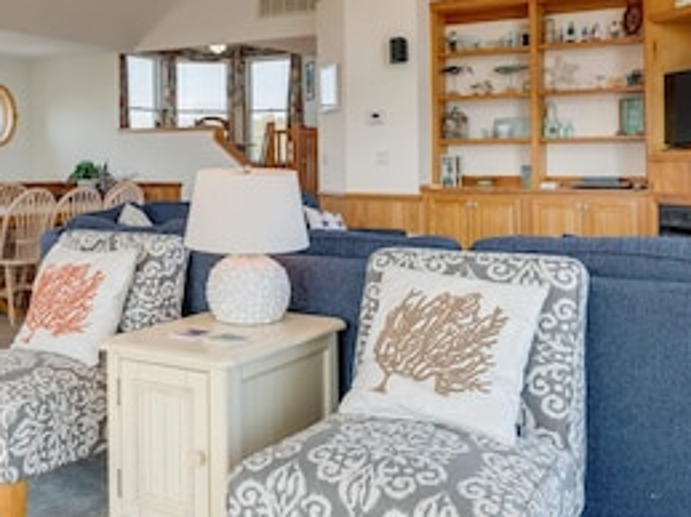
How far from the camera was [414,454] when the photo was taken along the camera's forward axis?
1.94 meters

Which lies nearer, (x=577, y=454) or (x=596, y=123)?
(x=577, y=454)

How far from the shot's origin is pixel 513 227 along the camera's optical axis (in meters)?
6.21

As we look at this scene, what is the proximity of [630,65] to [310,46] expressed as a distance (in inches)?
139

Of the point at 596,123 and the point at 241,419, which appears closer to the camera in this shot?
the point at 241,419

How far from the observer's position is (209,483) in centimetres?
223

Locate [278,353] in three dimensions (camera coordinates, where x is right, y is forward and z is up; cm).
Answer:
(-20, 239, -26)

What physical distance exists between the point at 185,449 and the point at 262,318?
18.2 inches

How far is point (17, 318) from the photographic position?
18.8ft

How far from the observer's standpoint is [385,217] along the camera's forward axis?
6.72 metres

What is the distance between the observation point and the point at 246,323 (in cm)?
253

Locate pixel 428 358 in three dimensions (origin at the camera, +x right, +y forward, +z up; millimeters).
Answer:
(197, 2207, -246)

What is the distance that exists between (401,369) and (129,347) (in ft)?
2.42

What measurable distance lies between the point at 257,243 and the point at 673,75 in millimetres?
4451

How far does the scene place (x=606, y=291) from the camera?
2.44m

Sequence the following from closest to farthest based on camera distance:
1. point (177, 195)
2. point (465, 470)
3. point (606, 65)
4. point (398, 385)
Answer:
point (465, 470) < point (398, 385) < point (606, 65) < point (177, 195)

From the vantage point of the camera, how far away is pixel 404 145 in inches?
258

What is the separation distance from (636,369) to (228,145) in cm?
738

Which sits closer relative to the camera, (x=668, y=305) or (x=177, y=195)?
(x=668, y=305)

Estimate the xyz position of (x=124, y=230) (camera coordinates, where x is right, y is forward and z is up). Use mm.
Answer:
(-871, 3220, 112)

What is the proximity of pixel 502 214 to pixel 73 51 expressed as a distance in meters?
6.07

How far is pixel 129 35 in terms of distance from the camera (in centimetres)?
901

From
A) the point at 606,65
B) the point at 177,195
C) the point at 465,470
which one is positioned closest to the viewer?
the point at 465,470
